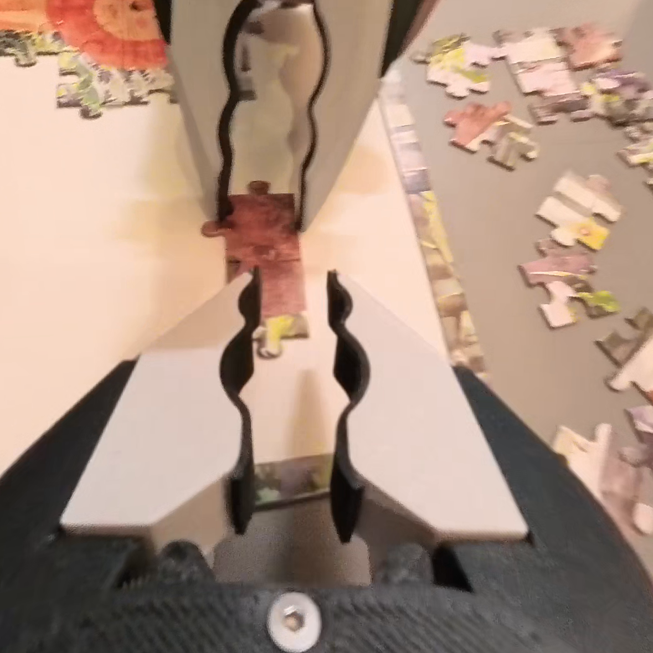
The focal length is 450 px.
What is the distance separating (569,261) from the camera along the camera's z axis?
0.206 meters

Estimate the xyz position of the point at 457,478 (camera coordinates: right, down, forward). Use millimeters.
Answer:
(20, 24, 73)

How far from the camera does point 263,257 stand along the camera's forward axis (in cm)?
18.5

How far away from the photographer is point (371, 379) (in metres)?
0.091

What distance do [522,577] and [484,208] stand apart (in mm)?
182

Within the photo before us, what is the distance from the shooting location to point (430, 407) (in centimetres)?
8.5

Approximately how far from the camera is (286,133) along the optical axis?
210mm

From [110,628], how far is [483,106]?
0.845ft

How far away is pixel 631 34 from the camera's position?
0.894ft

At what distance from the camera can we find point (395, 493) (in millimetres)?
70

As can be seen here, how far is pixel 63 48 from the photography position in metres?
0.208

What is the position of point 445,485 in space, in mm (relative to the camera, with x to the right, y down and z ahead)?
(18, 25, 71)

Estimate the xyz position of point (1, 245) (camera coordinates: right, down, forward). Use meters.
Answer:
(-0.130, -0.032, 0.169)

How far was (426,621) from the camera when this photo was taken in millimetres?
52

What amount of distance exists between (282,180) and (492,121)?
0.377 ft
